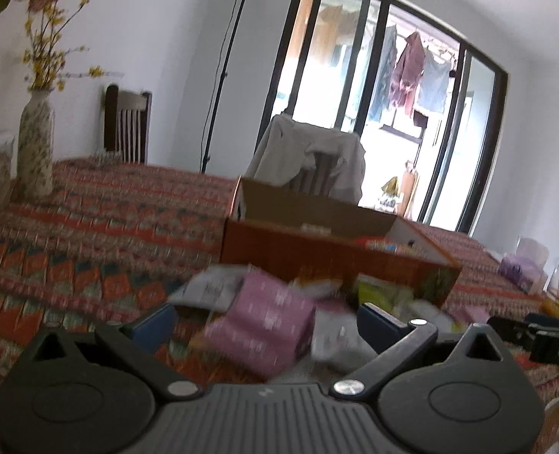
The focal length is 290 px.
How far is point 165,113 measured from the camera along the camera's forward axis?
4.920ft

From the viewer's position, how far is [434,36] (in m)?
2.297

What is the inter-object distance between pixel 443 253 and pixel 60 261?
1.680ft

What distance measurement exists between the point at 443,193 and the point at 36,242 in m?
3.007

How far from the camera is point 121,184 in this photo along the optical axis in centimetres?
52.5

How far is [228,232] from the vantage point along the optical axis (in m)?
0.294

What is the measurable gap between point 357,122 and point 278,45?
0.864 m

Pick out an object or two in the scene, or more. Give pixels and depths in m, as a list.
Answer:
- open orange cardboard box (331, 256): 0.310 m
- pink packet (265, 324): 0.200 m
- flowered vase (34, 145): 0.326 m

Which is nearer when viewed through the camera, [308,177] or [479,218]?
[308,177]

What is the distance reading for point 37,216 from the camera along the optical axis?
0.307 metres

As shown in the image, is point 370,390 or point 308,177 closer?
point 370,390

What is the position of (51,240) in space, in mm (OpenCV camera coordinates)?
(-281, 15, 270)

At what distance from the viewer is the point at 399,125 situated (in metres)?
3.668

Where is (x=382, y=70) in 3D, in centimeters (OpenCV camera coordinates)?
(102.0, -153.6, 237.5)

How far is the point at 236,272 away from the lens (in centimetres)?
29.0

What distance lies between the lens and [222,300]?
0.770ft

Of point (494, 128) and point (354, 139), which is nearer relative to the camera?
point (354, 139)

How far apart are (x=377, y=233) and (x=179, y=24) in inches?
57.91
